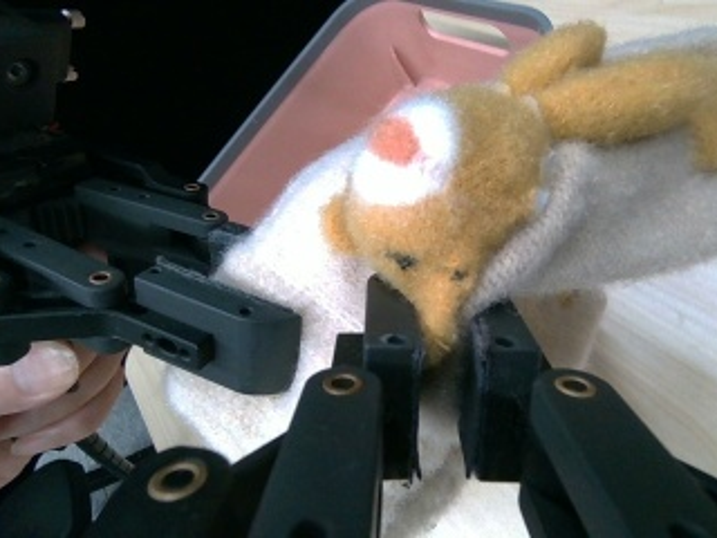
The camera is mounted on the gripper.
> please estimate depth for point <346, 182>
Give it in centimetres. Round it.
10 cm.
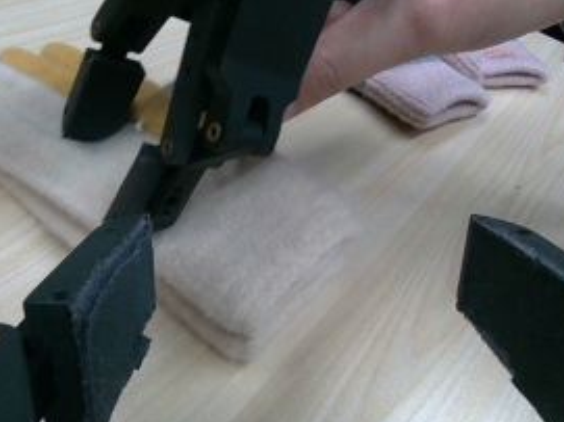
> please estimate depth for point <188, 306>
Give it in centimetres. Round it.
17 cm.
